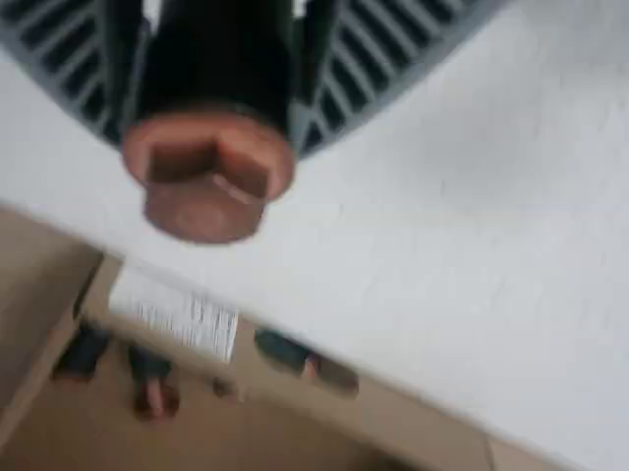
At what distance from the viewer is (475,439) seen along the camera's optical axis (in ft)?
0.817

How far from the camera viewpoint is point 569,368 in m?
0.269

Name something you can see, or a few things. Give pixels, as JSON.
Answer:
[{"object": "copper bolt", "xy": [208, 177]}, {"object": "black sleeve", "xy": [217, 50]}]

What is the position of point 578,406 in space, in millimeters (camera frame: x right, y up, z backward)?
(154, -102, -255)

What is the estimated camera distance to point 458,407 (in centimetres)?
26.3

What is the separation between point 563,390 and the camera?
26.2cm

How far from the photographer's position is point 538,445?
0.802 feet

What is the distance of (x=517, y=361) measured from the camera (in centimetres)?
27.6

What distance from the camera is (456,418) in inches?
10.15

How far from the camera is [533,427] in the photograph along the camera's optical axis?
0.825 ft
